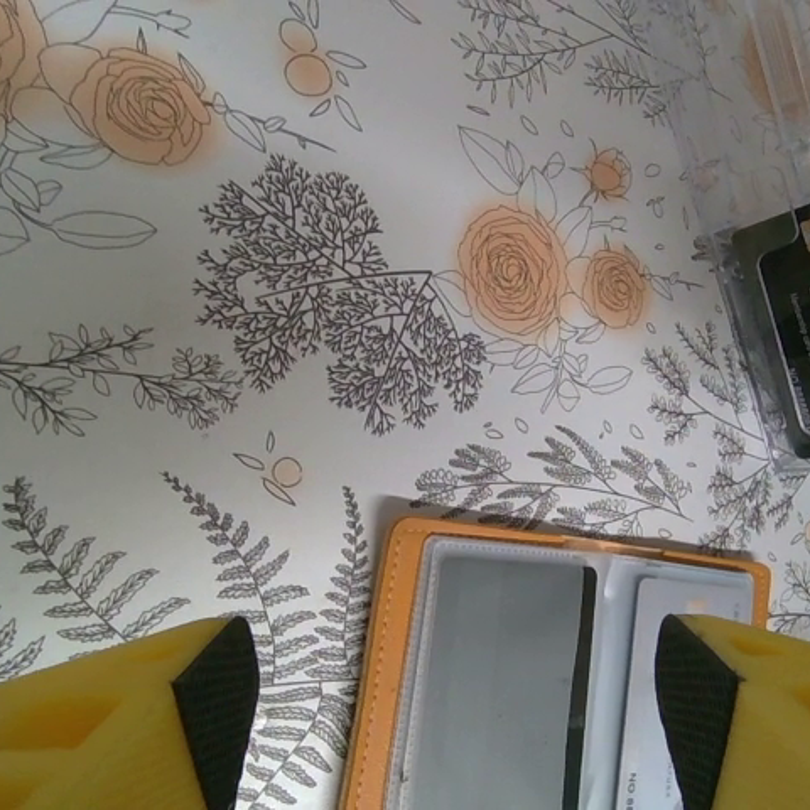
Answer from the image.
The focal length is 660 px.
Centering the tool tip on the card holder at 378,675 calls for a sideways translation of 1.8 centimeters left.
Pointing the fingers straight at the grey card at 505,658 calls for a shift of 1.5 centimeters right and 6.7 centimeters down.
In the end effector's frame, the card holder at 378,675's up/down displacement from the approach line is 5.9 centimeters down.
